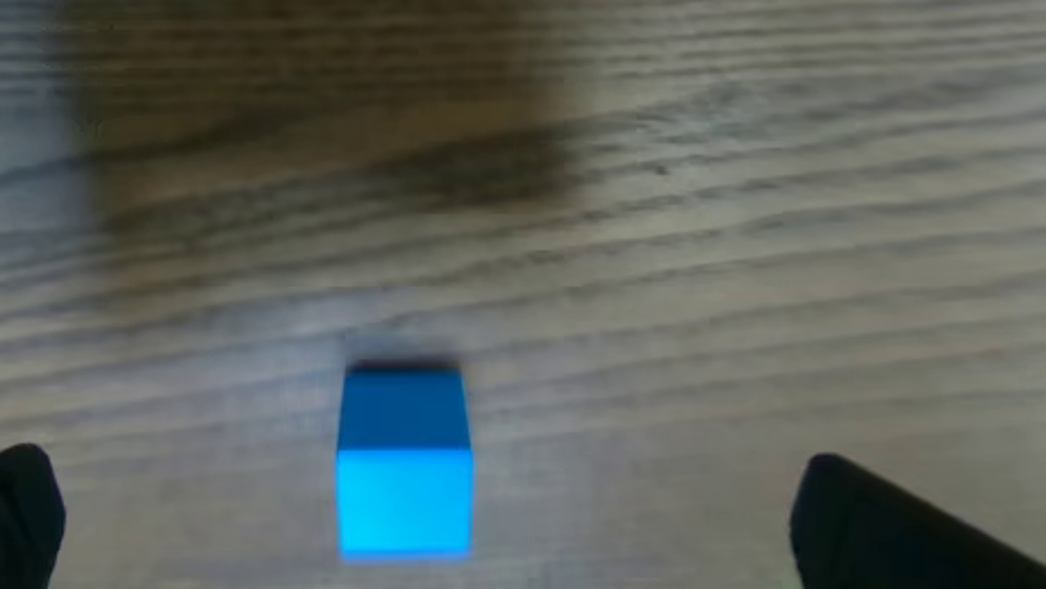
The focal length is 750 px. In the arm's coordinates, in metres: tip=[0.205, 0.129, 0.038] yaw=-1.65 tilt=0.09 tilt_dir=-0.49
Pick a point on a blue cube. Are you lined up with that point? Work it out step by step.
Blue cube: at (405, 455)
Spot straight below the gripper: (411, 301)
Error right in the image ≈ -0.001 m
Error up in the image ≈ -0.020 m
Image right, in the arm's axes = (cos(yaw), sin(yaw)) = (cos(-1.65), sin(-1.65)) = (-0.079, -0.997)
Image up, in the arm's axes = (-sin(yaw), cos(yaw)) = (0.997, -0.079)
Move = error right × image right + error up × image up = -0.001 × (-0.079, -0.997) + (-0.020) × (0.997, -0.079) = (-0.020, 0.003) m
Goal = tip + move = (0.205, 0.129) + (-0.020, 0.003) = (0.185, 0.132) m
Length of the move = √((-0.020)² + 0.003²) = 0.02022 m
Lined up (within 0.02 m)? 0.02022 ≥ 0.02, so no
